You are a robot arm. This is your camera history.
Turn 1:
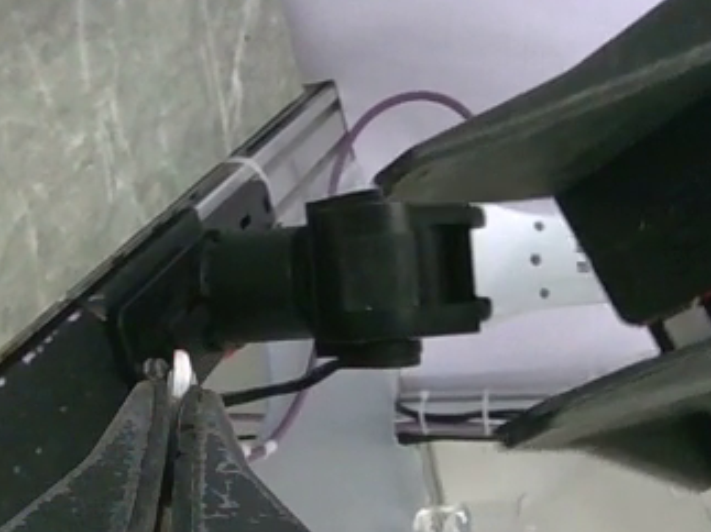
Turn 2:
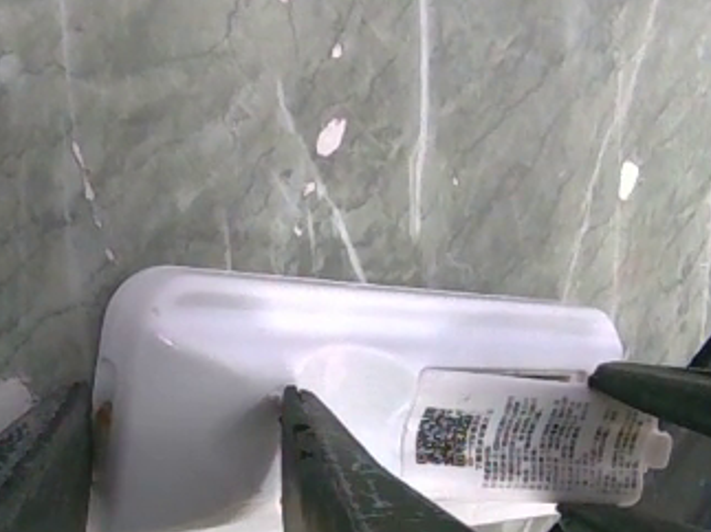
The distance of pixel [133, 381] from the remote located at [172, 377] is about 0.6 cm.
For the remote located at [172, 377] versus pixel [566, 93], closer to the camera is the remote located at [172, 377].
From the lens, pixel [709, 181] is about 28.7 cm away.
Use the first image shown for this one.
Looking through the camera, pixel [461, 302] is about 47.4 cm away.
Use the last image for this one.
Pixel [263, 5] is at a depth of 16.2 cm.
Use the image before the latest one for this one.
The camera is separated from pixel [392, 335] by 45.9 cm.
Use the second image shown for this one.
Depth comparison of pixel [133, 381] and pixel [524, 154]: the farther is pixel [524, 154].
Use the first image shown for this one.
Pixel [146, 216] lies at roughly 49.0 cm from the camera.
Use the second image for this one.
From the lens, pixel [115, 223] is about 14.8 cm away.
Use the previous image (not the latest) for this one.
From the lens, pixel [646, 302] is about 23.5 cm away.
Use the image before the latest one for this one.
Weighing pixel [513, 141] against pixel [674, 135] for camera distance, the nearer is pixel [513, 141].
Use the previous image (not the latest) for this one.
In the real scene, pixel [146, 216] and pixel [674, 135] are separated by 31.7 cm, point to point.
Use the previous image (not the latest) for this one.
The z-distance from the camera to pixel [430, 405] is 84.6 cm.
